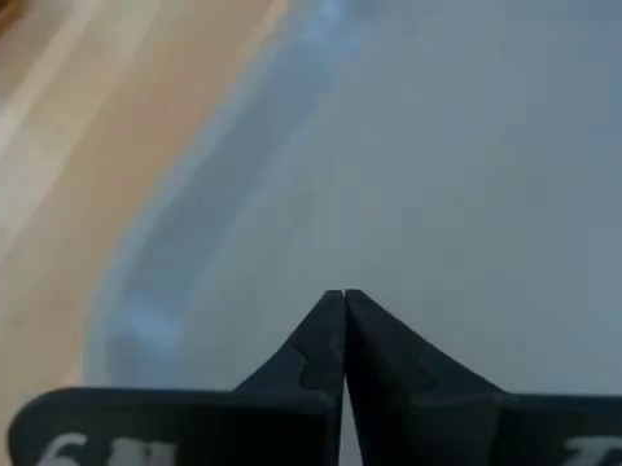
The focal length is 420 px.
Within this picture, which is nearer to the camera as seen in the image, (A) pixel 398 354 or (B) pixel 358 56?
(A) pixel 398 354

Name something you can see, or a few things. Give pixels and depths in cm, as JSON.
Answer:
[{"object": "grey tray", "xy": [506, 155], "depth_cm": 14.7}]

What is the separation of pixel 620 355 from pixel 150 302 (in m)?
0.150

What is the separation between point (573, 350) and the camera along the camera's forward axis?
12.5cm

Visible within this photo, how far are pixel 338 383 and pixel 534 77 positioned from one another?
5.73 inches

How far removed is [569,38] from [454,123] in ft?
0.183

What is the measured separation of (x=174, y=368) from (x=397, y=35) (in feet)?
0.498

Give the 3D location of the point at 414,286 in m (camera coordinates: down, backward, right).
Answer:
(0.018, -0.138, 0.034)

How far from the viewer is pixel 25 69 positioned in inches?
7.60

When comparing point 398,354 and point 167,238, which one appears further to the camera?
point 167,238

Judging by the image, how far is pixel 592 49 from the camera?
156mm

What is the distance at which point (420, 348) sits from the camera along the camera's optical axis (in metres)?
0.074

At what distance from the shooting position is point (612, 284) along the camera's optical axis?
0.426 ft

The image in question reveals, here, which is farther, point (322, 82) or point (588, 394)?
point (322, 82)

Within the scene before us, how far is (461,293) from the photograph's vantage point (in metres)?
0.135

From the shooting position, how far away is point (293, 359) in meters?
0.068

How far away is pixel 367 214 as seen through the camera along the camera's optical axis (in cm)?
14.8

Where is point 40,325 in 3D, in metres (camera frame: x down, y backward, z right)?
(0.034, -0.150, -0.099)
